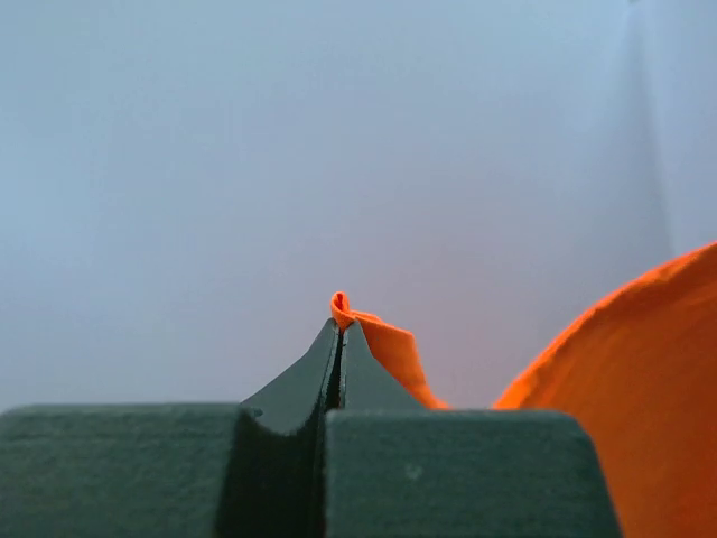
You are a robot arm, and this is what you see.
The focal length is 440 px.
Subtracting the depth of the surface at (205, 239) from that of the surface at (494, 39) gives 12 centimeters.
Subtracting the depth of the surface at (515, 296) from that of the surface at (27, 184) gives -24 centimeters.
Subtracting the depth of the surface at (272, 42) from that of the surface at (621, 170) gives 21 centimeters.
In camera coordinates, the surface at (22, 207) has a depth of 58 centimeters.
